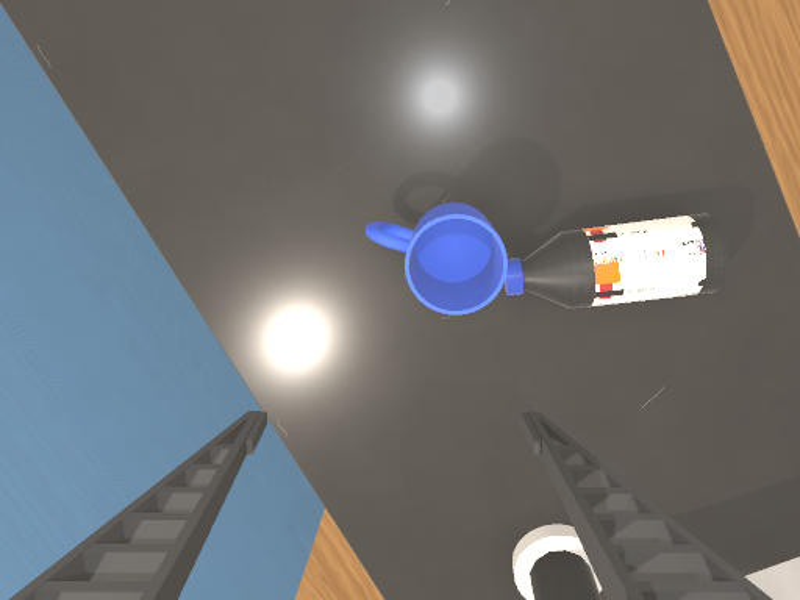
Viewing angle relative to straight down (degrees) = 16
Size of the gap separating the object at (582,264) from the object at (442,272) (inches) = 0.2
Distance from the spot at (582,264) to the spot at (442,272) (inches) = 4.8
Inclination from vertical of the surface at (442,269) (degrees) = 89
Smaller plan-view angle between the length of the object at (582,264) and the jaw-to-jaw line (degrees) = 9
